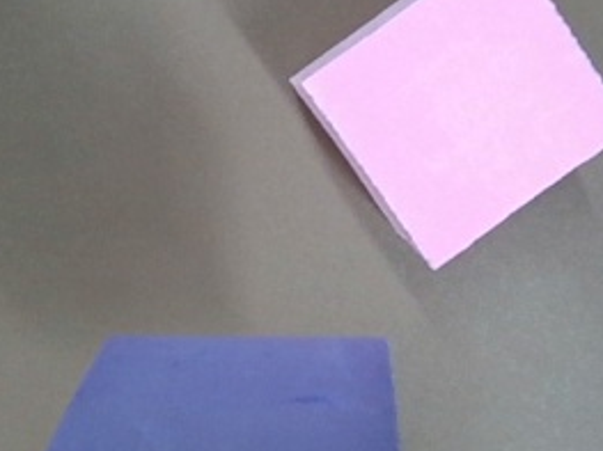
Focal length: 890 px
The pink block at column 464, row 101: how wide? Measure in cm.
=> 6.4
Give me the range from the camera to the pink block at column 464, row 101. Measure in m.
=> 0.224
